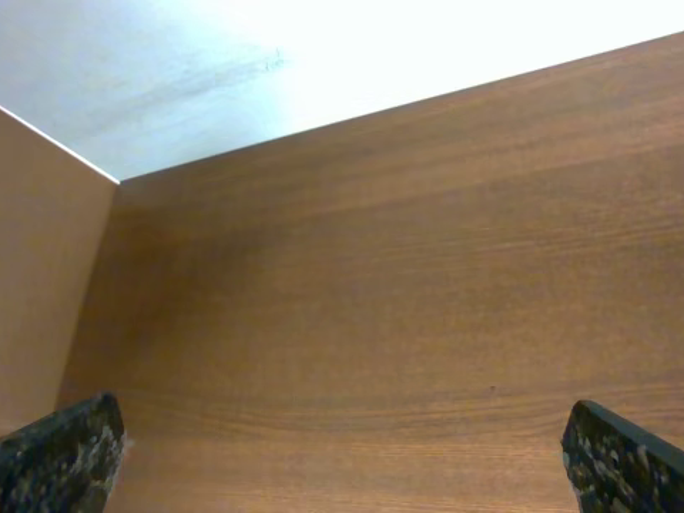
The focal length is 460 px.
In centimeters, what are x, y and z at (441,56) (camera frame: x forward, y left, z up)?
(55.9, -12.1, 24.4)

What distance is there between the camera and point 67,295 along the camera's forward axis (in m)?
0.715

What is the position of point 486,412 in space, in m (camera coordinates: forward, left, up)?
(0.429, -0.136, -0.146)

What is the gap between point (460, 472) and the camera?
1.368 feet

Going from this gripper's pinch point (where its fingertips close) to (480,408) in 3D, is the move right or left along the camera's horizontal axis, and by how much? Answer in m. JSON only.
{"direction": "right", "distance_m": 0.130}

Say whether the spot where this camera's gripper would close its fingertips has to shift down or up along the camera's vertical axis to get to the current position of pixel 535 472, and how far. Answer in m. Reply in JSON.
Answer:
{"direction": "down", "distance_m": 0.153}

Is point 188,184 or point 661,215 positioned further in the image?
point 188,184

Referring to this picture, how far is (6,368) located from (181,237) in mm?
285

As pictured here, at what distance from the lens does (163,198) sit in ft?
2.507

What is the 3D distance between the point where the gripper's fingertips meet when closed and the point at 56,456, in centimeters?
5.1

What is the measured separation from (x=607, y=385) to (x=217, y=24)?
0.553 m

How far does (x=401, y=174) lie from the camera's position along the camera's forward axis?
0.585 meters

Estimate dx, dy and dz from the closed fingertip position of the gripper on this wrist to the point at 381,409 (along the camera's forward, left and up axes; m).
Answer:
(0.376, -0.039, -0.123)

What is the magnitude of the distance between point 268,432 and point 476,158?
396mm

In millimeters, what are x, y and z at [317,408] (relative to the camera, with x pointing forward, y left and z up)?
(501, 27, -164)

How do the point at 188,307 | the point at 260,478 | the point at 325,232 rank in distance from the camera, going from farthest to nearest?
the point at 188,307 → the point at 325,232 → the point at 260,478

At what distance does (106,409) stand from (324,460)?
16.77 inches

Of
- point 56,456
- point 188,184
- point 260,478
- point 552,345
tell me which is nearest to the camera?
point 56,456

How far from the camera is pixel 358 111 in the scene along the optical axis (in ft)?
2.142

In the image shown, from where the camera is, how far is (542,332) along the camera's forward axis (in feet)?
1.438

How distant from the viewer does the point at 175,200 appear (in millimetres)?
748

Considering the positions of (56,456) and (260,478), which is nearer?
(56,456)

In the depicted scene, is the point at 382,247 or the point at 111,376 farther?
the point at 111,376

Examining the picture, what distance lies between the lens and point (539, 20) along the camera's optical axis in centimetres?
50.8

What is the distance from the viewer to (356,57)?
568 millimetres

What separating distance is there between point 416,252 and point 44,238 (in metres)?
0.558
